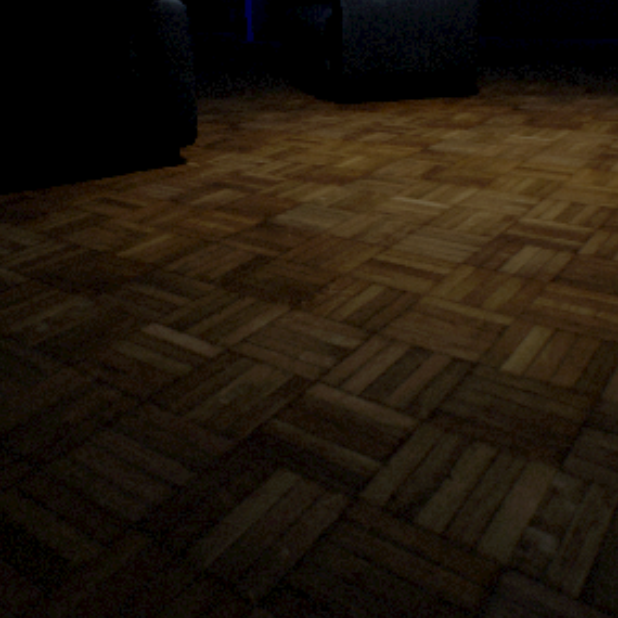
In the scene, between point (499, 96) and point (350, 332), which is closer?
point (350, 332)

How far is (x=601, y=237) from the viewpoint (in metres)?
2.20

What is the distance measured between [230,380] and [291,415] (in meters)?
0.18

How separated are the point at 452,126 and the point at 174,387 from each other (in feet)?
9.22

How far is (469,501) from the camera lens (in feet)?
3.84

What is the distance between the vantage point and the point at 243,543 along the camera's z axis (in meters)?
1.11

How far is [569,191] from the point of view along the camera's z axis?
2644 mm

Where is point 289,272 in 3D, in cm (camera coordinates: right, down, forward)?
(-6, -11, 202)

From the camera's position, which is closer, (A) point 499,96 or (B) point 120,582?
(B) point 120,582

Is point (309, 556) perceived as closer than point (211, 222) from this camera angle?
Yes

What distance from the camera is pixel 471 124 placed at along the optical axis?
3836 millimetres

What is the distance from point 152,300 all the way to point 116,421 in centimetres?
55

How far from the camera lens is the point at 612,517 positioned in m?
1.14

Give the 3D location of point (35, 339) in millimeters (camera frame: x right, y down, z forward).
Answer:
(-665, 67, 1696)

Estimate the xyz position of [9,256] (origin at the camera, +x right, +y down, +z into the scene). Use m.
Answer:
(-0.96, -0.17, 2.19)

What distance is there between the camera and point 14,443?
1334mm

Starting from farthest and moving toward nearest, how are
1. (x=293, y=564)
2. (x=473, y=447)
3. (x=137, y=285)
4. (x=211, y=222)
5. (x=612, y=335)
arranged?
(x=211, y=222) > (x=137, y=285) > (x=612, y=335) > (x=473, y=447) > (x=293, y=564)

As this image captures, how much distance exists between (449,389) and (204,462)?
0.52 metres

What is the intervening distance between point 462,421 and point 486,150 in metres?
2.22

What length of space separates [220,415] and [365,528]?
0.40m

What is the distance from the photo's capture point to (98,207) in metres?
2.64

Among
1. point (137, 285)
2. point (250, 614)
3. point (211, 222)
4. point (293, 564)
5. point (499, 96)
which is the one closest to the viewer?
point (250, 614)

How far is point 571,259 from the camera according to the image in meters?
2.05
